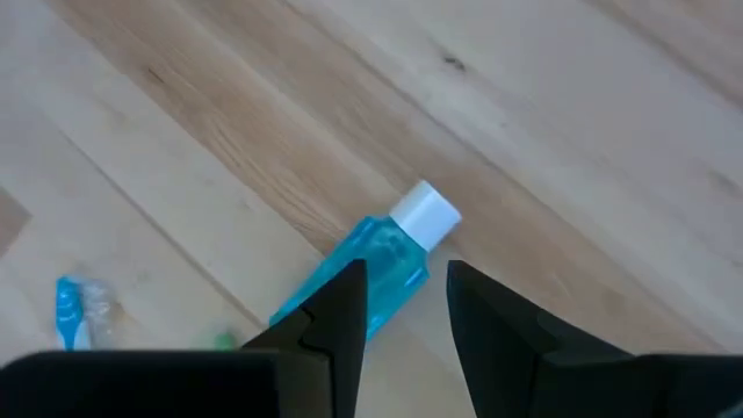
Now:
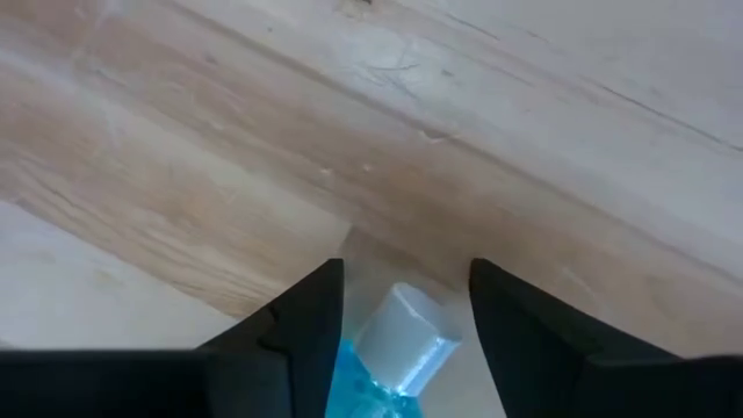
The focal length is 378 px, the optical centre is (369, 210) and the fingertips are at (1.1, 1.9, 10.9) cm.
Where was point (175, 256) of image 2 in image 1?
[293, 200]
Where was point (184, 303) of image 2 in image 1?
[289, 234]
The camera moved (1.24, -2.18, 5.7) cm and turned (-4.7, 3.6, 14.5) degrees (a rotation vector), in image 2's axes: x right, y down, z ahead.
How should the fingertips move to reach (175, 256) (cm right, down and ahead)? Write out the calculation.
In image 1: (293, 200)
Lens distortion: small
With the camera's turn undone = (293, 200) rotated by (4.7, -3.6, -14.5) degrees = (264, 192)
Parallax in x = 264 - 175 = 89 px
Pixels from centre = 264 - 369 = -105 px
Depth = (focal length * move right - pixels from centre * move ahead) / parallax = (378 * 1.24 - (-105) * 5.7) / 89 = (468.72 - (-598.5)) / 89 = 1067.22 / 89 = 12.0 cm
Right of the camera = (x - centre x) * depth / focal length = (175 - 369) * 12.0 / 378 = -6.2 cm
Down from the camera = (y - centre y) * depth / focal length = (256 - 210) * 12.0 / 378 = 1.5 cm
From the fingertips = (right, down, depth) - fingertips = (-6.2, 1.5, 12.0) - (1.1, 1.9, 10.9) = (-7.3, -0.4, 1.1) cm
Would closing now pinch that exact spot? no
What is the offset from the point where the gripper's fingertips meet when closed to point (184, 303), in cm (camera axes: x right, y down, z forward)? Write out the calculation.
In image 1: (289, 234)
Lens distortion: small
With the camera's turn undone = (289, 234) rotated by (4.7, -3.6, -14.5) degrees = (269, 226)
Parallax in x = 269 - 184 = 85 px
Pixels from centre = 269 - 369 = -100 px
Depth = (focal length * move right - pixels from centre * move ahead) / parallax = (378 * 1.24 - (-100) * 5.7) / 85 = (468.72 - (-570)) / 85 = 1038.72 / 85 = 12.2 cm
Right of the camera = (x - centre x) * depth / focal length = (184 - 369) * 12.2 / 378 = -6.0 cm
Down from the camera = (y - centre y) * depth / focal length = (303 - 210) * 12.2 / 378 = 3.0 cm
From the fingertips = (right, down, depth) - fingertips = (-6.0, 3.0, 12.2) - (1.1, 1.9, 10.9) = (-7.1, 1.1, 1.3) cm
Would closing now pinch that exact spot? no
